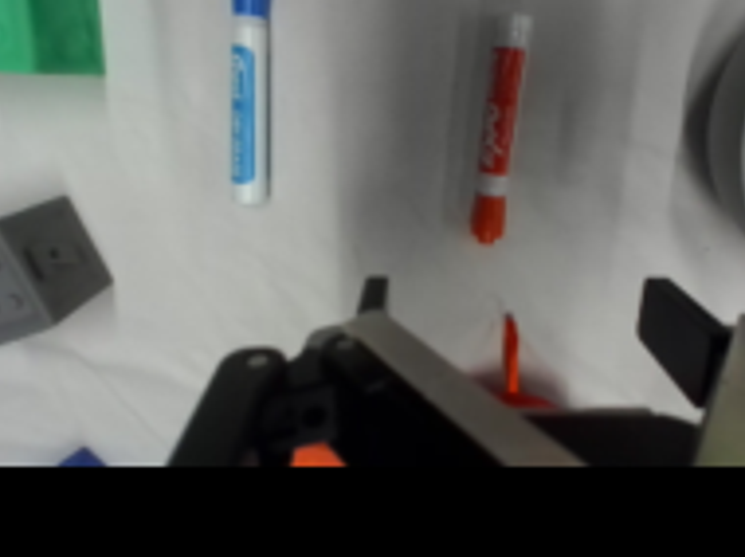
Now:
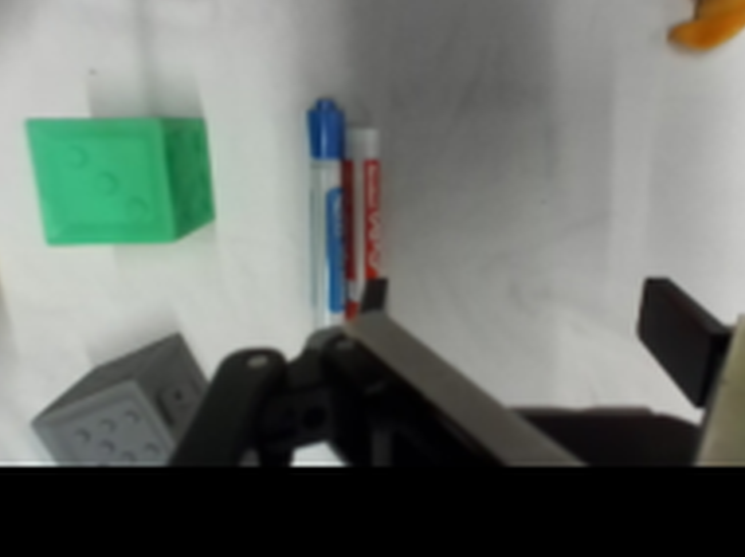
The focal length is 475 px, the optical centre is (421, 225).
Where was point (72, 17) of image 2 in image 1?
out of view
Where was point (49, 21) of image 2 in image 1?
out of view
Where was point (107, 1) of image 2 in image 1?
out of view
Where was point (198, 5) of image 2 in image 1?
out of view
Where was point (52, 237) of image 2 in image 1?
out of view
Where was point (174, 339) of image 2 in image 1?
[59, 202]
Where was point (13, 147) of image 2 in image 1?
out of view
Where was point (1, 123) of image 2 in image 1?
out of view
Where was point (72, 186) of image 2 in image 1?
out of view
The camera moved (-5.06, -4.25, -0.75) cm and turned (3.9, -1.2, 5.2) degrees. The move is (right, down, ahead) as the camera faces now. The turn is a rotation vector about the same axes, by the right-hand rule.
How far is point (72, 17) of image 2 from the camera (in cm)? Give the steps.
In image 1: out of view, so can't triangulate
Estimated depth ≈ 23.7 cm
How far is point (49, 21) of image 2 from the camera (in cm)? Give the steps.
In image 1: out of view, so can't triangulate
Estimated depth ≈ 23.7 cm
